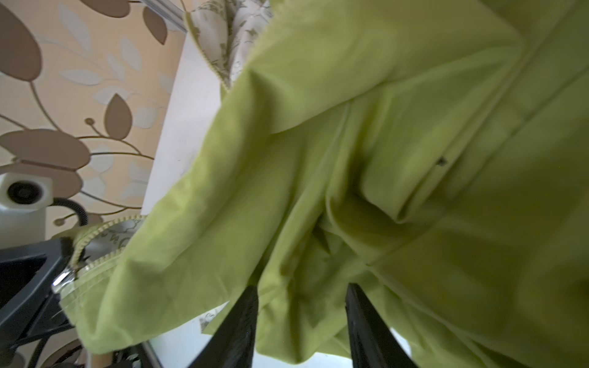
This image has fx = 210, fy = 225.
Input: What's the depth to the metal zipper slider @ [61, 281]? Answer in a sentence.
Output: I'd estimate 16.2cm.
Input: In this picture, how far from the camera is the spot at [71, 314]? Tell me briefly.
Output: Around 15.8cm.
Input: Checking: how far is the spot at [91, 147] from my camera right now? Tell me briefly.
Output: Depth: 53.2cm.
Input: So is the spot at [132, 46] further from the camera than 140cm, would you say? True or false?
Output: false
